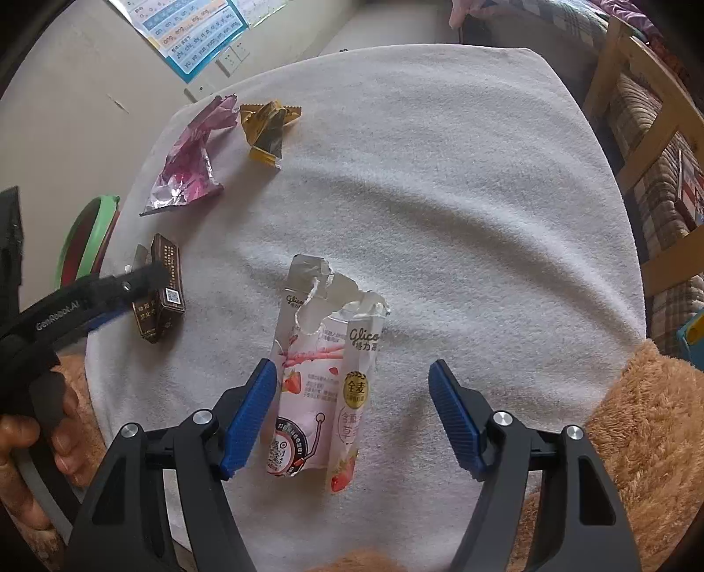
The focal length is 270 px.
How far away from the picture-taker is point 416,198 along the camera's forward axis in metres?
0.151

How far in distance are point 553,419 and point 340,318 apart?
4.96 inches

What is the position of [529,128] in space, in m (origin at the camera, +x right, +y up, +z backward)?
(0.133, 0.127, -0.141)

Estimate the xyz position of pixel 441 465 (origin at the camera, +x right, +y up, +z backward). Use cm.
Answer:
(4.5, -8.7, -11.5)

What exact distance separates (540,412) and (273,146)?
0.800 feet

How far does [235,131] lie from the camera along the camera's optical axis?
220 millimetres

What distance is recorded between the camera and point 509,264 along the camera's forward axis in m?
0.129

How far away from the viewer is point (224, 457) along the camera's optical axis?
6.1cm

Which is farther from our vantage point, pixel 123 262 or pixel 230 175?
pixel 123 262

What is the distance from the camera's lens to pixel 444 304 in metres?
0.134

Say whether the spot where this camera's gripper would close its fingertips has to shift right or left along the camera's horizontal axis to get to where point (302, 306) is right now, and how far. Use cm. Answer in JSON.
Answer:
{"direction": "left", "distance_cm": 2.4}

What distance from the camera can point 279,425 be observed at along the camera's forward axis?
103mm

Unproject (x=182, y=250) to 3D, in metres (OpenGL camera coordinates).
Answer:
(-0.146, 0.040, -0.196)

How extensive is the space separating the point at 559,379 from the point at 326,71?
0.329 m

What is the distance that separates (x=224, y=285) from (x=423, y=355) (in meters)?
0.137

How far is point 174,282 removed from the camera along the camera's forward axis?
0.581 feet

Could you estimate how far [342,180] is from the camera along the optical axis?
6.59 inches

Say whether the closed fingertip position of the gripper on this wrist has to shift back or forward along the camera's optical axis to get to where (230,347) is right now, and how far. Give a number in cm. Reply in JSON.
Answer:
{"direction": "forward", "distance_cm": 3.2}

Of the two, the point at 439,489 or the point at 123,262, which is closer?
the point at 439,489

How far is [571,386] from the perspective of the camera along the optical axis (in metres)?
0.104

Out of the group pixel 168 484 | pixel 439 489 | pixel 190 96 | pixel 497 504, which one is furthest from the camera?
pixel 190 96

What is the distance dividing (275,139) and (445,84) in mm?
152

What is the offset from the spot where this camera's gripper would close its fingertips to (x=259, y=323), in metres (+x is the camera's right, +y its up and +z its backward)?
(-0.059, 0.021, -0.030)

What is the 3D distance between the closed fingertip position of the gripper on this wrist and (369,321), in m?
0.032

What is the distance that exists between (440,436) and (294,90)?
1.037 feet

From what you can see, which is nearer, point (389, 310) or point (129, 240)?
point (389, 310)

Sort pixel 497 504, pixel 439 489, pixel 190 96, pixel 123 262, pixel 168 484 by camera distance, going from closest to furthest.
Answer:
pixel 497 504, pixel 439 489, pixel 168 484, pixel 123 262, pixel 190 96
